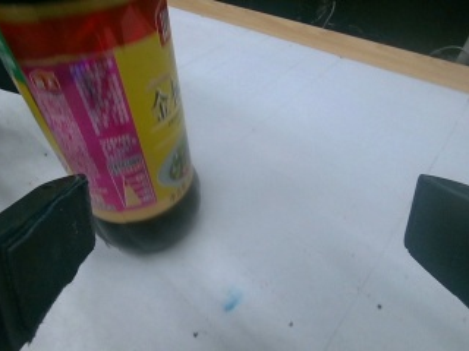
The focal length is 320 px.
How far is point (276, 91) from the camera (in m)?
0.29
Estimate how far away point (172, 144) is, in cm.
13.9
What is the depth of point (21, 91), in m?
0.11
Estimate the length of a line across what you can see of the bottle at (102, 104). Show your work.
Real size: about 5.7 cm
Endpoints: (45, 136), (175, 64)
Size in the image = sqrt((175 - 45)^2 + (136 - 64)^2) = 149 px
